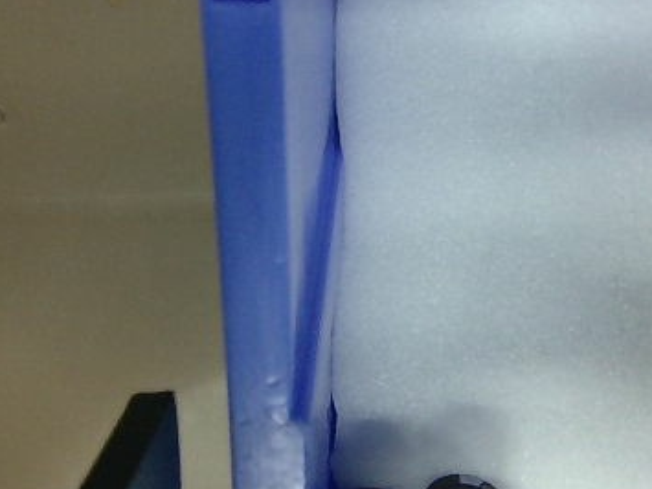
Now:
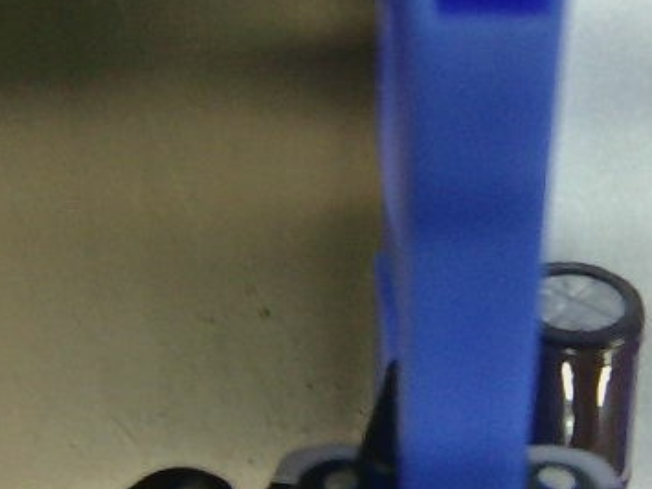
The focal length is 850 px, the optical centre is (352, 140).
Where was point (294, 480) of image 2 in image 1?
on the gripper
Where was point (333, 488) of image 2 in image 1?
on the gripper
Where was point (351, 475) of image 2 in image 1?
on the gripper
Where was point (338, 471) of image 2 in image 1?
on the gripper
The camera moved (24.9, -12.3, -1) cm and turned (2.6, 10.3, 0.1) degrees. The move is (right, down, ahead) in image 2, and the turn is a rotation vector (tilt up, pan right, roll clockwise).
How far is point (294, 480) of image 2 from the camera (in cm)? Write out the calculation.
In image 1: it moves with the camera, so can't triangulate
Depth by eye ~ 11.3 cm
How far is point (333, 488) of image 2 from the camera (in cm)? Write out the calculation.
In image 1: it moves with the camera, so can't triangulate
Depth by eye ~ 11.1 cm
